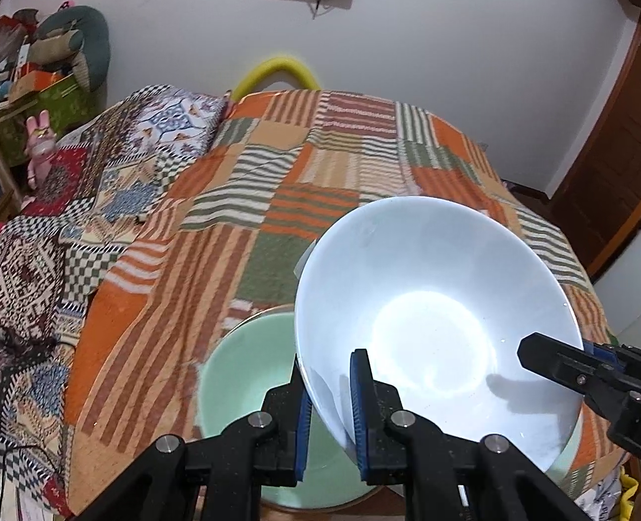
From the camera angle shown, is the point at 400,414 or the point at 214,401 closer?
the point at 400,414

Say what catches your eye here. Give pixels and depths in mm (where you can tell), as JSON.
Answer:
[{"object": "patterned quilt", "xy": [35, 269]}, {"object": "pale green bowl", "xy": [244, 384], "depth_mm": 200}, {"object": "large white bowl", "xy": [433, 319], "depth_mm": 158}]

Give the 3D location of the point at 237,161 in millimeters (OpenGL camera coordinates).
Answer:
(-157, 187, -542)

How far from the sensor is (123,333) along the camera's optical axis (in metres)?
0.28

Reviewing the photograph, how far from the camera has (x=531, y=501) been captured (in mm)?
39

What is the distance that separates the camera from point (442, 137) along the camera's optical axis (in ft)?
2.32

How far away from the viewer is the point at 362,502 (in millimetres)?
172

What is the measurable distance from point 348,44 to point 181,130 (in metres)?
1.06

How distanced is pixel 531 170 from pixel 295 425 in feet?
8.15

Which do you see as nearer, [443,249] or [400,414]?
[400,414]

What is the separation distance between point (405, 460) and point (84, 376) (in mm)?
313

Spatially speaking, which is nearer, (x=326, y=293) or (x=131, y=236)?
(x=326, y=293)

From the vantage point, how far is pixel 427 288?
0.537 ft

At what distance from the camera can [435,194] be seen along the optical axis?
45.5 cm

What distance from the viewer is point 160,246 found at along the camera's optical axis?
38.5cm

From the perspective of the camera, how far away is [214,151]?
0.58m

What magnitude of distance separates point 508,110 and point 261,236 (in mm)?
1901

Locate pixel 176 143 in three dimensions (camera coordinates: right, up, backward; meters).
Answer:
(-0.310, 0.256, -0.573)
